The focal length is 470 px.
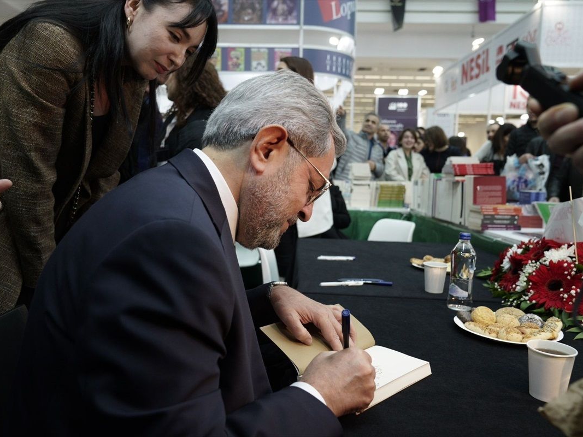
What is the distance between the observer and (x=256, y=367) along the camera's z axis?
856mm

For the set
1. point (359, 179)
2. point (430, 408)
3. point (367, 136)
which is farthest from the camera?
point (367, 136)

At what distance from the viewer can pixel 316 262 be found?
2283 mm

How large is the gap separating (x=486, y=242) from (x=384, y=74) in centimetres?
1386

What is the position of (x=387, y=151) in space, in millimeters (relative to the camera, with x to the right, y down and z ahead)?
(1614, -1134, 7981)

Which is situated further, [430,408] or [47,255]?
[47,255]

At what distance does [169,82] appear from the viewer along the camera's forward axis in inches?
95.4

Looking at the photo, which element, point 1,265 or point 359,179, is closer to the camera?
point 1,265

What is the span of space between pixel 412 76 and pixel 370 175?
493 inches

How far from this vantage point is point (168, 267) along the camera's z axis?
0.63m

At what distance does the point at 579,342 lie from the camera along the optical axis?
4.03 feet

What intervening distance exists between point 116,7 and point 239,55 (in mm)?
5708

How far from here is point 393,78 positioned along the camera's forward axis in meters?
16.4

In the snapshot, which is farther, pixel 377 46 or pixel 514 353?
pixel 377 46

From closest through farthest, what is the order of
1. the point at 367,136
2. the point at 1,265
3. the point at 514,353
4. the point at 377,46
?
the point at 514,353, the point at 1,265, the point at 367,136, the point at 377,46

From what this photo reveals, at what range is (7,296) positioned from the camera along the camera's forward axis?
4.55 feet

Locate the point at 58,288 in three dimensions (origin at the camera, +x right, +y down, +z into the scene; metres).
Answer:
(-0.38, 0.11, 0.75)

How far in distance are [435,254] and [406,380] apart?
1604 mm

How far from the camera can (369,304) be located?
1540 mm

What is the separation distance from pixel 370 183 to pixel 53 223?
3.51m

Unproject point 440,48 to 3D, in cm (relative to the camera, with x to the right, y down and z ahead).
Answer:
(362, -412, 1156)

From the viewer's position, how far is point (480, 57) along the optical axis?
6317mm

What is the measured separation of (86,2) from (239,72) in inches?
222
